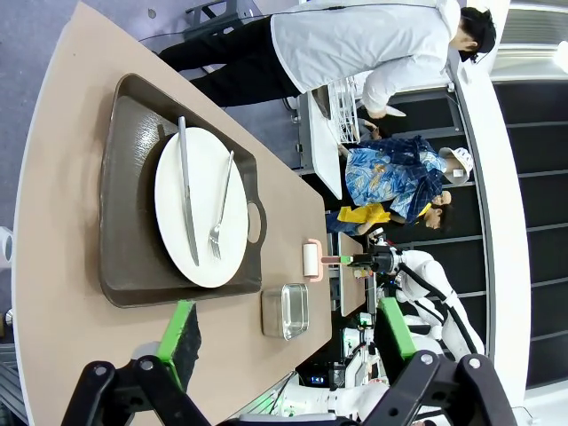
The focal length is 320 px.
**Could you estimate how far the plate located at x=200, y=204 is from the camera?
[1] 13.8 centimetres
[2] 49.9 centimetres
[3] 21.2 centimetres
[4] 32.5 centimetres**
[2] 49.9 centimetres

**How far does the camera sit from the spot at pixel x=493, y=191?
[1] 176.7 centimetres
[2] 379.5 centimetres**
[2] 379.5 centimetres

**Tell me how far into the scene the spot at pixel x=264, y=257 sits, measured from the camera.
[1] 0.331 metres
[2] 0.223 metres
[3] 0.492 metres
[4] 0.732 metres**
[4] 0.732 metres

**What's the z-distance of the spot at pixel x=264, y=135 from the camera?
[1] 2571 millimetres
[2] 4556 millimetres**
[1] 2571 millimetres

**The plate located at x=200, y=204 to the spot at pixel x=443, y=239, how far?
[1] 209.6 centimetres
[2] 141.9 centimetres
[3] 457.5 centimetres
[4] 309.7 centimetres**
[3] 457.5 centimetres

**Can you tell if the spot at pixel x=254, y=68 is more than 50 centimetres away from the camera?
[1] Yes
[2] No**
[1] Yes

